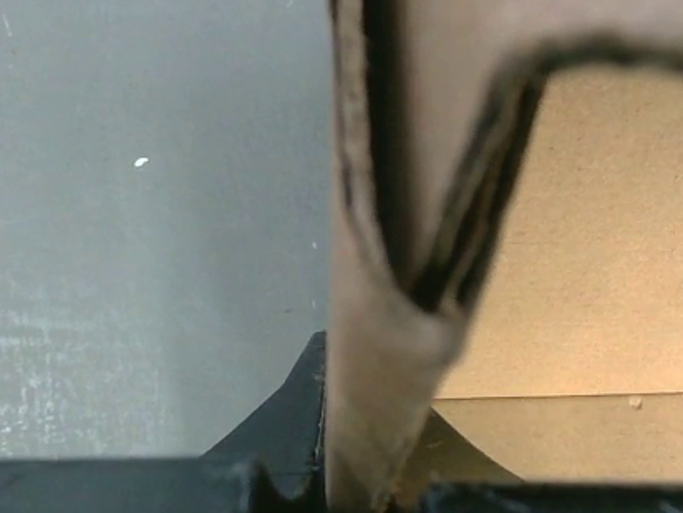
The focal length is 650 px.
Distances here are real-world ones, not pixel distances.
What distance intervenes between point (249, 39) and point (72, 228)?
0.082m

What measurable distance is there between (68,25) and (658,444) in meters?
0.226

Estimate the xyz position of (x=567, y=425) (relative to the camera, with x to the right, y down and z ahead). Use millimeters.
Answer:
(70, 52, 198)

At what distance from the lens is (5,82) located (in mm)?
201

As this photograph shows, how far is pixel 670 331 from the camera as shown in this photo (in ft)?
0.525

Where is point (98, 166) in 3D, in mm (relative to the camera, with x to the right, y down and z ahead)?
(-76, -28, 202)

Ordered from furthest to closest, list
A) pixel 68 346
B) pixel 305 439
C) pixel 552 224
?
pixel 68 346
pixel 552 224
pixel 305 439

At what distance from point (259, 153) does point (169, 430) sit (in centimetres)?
9.1

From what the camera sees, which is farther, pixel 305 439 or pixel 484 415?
pixel 484 415

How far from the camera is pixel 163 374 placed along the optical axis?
20.0cm

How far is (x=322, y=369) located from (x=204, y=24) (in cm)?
13.8

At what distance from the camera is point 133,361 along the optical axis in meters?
0.199

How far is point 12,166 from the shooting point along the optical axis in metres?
0.200

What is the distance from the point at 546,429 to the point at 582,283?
0.077 meters

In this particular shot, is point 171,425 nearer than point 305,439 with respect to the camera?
No

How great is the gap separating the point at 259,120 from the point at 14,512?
0.605 feet

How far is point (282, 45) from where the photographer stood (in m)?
0.210

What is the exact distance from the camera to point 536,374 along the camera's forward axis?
0.605ft

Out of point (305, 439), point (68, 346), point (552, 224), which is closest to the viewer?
point (305, 439)

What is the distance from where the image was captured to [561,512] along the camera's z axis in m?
0.032

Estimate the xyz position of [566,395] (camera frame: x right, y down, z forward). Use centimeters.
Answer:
(6.9, 4.3, 19.9)

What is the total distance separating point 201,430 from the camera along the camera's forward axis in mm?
200
